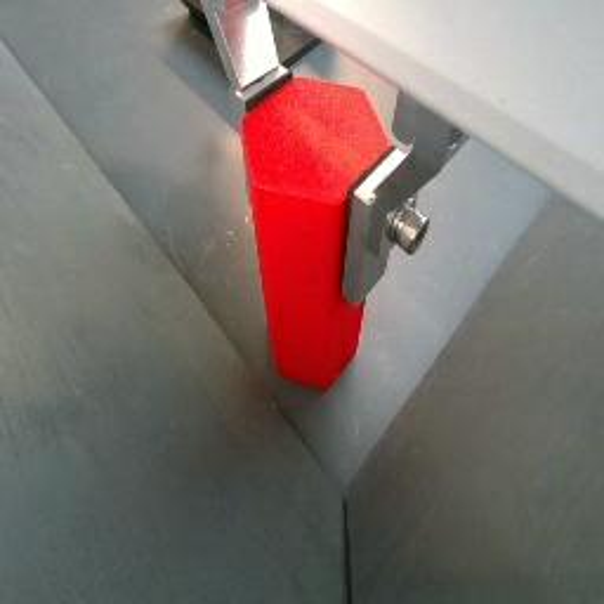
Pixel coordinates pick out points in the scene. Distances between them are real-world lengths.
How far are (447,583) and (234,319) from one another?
0.140 m

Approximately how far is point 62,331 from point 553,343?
0.191m

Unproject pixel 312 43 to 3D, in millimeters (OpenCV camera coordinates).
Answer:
(15, -167, 315)

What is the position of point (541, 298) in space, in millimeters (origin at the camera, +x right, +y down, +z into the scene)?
(115, -1, 170)

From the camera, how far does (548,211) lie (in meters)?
0.220

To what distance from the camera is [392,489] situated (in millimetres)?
146

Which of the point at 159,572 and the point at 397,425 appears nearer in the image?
the point at 159,572

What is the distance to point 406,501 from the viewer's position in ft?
0.452

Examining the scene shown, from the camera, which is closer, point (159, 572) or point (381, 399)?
point (159, 572)

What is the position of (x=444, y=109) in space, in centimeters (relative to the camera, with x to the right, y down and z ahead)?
(2.9, -2.8, 7.1)

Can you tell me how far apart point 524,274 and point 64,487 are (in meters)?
0.210

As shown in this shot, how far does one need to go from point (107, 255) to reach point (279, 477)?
0.385ft

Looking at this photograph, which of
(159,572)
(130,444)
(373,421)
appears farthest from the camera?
(373,421)

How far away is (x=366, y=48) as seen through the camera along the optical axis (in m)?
0.078

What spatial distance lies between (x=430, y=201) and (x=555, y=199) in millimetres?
74

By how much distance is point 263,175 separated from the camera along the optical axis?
114 millimetres

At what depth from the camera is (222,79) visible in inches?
11.95

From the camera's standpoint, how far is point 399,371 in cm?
19.4

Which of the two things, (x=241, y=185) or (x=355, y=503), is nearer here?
(x=355, y=503)

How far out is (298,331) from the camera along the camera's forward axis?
6.38 inches

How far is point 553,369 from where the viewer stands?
0.454ft

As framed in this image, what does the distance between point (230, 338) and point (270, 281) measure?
69mm

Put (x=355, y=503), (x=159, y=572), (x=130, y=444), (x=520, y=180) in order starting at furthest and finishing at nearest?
(x=520, y=180), (x=355, y=503), (x=130, y=444), (x=159, y=572)
